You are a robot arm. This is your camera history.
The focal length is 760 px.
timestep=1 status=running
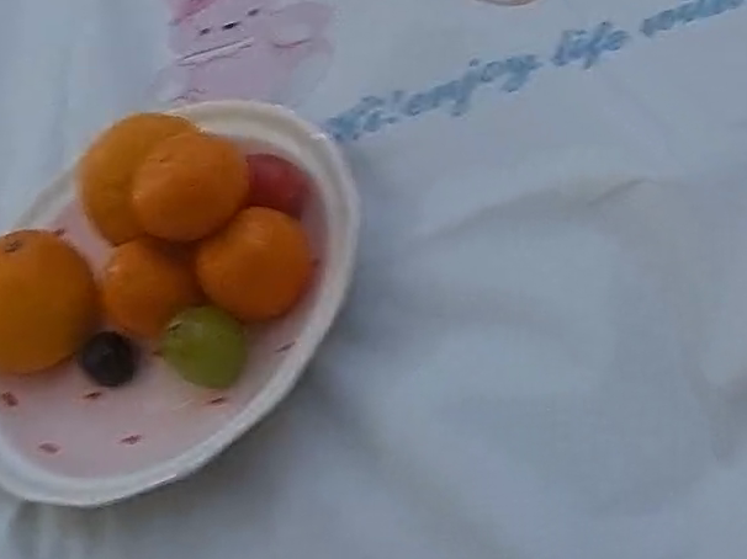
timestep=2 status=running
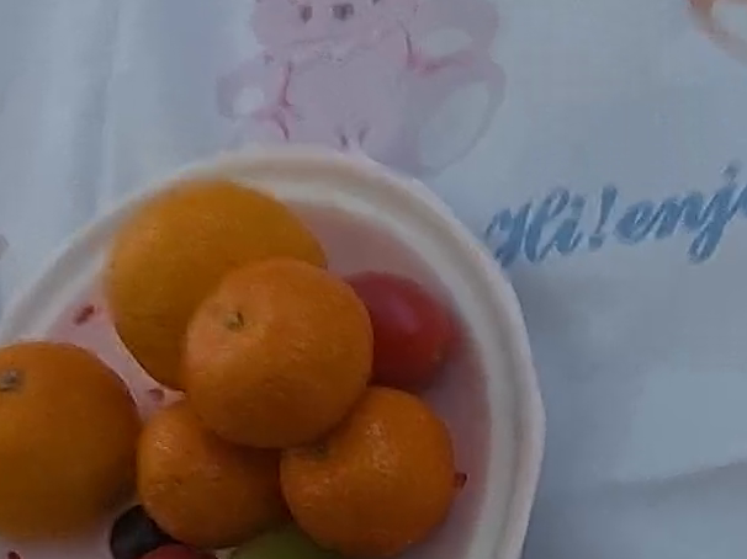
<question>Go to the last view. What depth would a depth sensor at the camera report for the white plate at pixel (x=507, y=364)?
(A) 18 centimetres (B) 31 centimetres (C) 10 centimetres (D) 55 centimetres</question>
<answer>(A) 18 centimetres</answer>
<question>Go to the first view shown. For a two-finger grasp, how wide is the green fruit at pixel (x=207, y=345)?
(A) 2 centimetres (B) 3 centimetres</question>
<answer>(B) 3 centimetres</answer>
